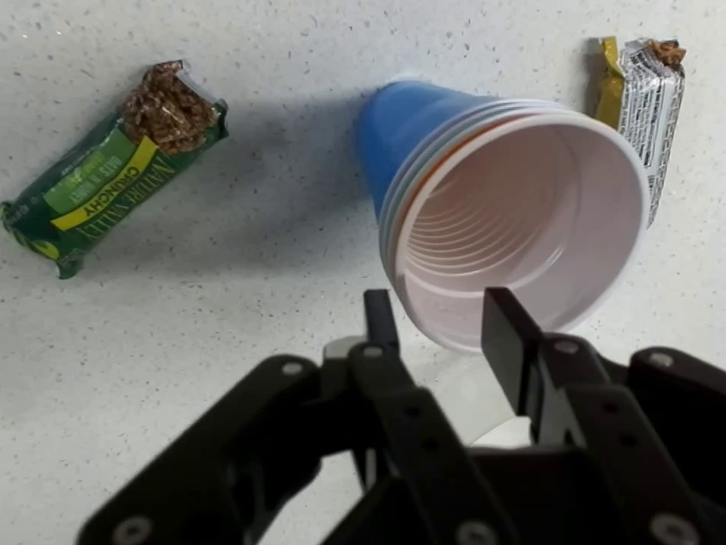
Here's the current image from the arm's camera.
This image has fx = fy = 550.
Q1. Hey, which is nearer the camera, the surface at column 63, row 442 or the surface at column 0, row 230?
A1. the surface at column 0, row 230

Q2. depth of the surface at column 340, row 28
A2. 274 mm

Q3. Report the point-to-point distance between the surface at column 110, row 356 and the surface at column 337, row 260.
A3. 154 mm

Q4. What's the camera's distance to the surface at column 110, row 356?
A4. 339 mm

Q5. What's the camera depth reading for the surface at column 373, row 469?
A5. 108 mm

